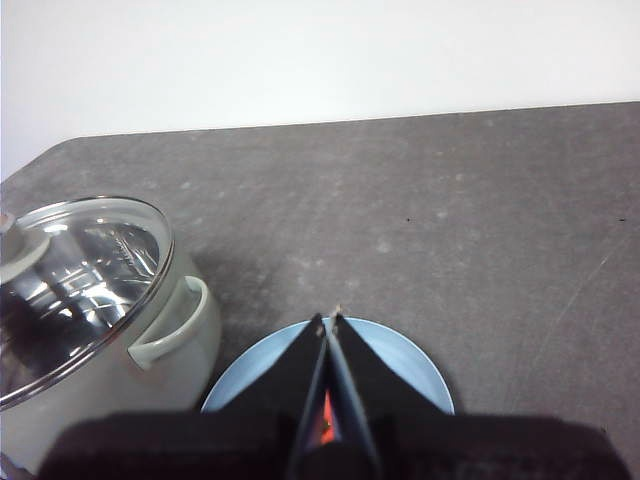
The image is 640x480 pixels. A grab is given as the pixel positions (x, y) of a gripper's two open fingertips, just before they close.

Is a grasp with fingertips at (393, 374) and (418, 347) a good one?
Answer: Yes

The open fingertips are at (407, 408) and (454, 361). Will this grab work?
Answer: Yes

